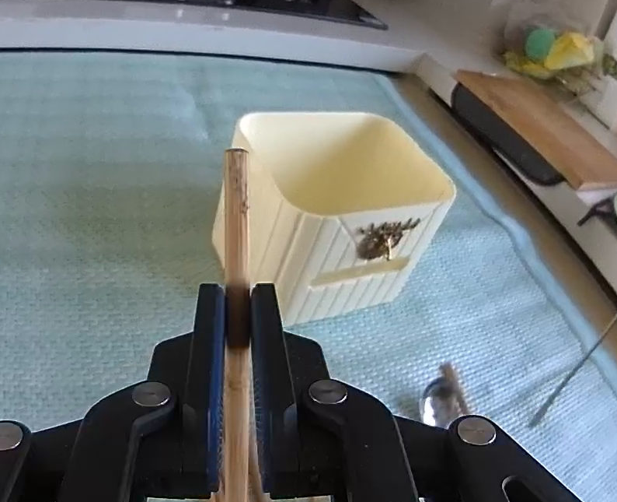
What is the depth value of the point at x=5, y=135, in millimetres? Roughly is fine. Answer in a sentence.
Answer: The estimated depth of the point at x=5, y=135 from the camera is 448 mm.
the depth at the point at x=557, y=418, in millimetres? Roughly is fine. Answer in a sentence.
Answer: Seen from the camera, the point at x=557, y=418 lies at a depth of 400 mm.
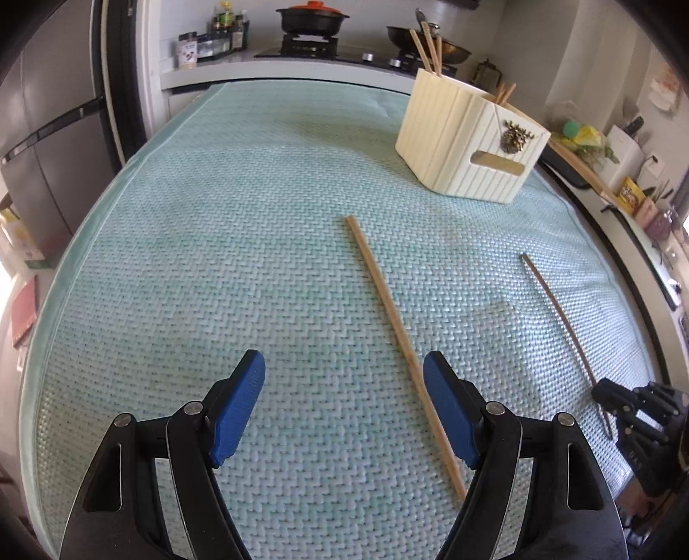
What is the depth value of the point at x=244, y=265, in millimetres? Roughly is fine. Answer in a sentence.
Answer: The estimated depth of the point at x=244, y=265 from the camera is 180 mm.
the depth at the point at x=410, y=430, in millimetres? Roughly is fine. Answer in a sentence.
Answer: Seen from the camera, the point at x=410, y=430 lies at a depth of 131 mm.
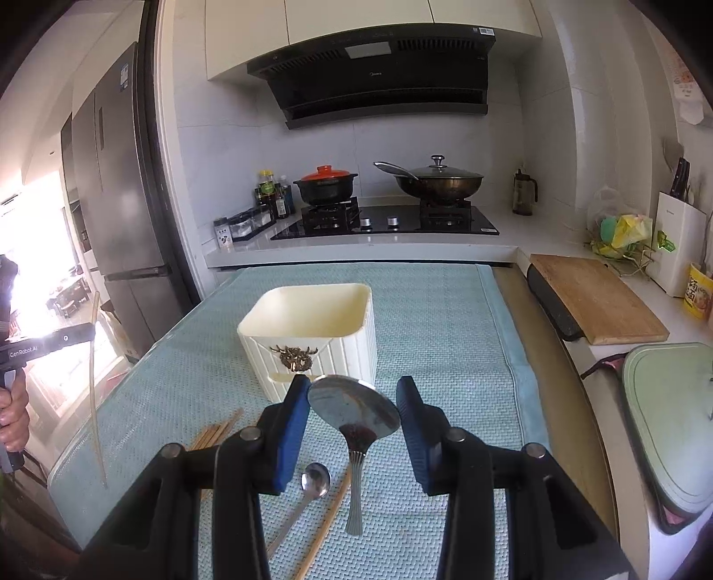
What is the depth value of the point at x=137, y=293, in millimetres? Roughly is fine. Answer in a sentence.
Answer: The estimated depth of the point at x=137, y=293 from the camera is 1069 mm.
the depth at the point at x=538, y=225, in millimetres? Roughly is fine. Answer in a sentence.
Answer: Seen from the camera, the point at x=538, y=225 lies at a depth of 801 mm.
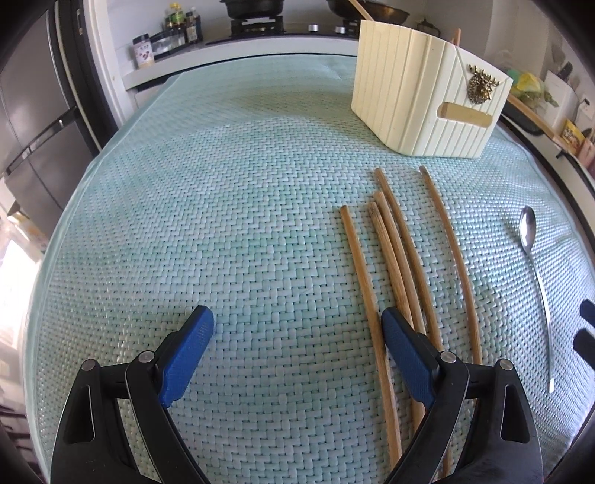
What is the depth value of the point at x=400, y=343, in millimetres? Roughly is fine. Answer in a sentence.
Answer: The estimated depth of the point at x=400, y=343 from the camera is 88 mm.
the depth at the point at x=477, y=220, in millimetres? Roughly is fine. Answer in a sentence.
Answer: Seen from the camera, the point at x=477, y=220 lies at a depth of 153 mm.
